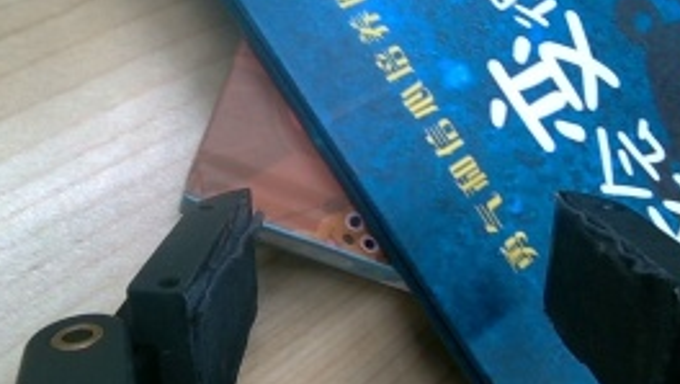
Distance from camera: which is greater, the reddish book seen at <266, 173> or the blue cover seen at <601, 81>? The blue cover
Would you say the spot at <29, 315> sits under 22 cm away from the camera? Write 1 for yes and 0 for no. 1
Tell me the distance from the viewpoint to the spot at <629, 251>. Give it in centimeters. 7.5 cm
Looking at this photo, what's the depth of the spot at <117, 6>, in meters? 0.135 m
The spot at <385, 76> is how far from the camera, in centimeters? 10.9 cm
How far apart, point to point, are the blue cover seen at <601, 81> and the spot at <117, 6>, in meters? 0.120 m
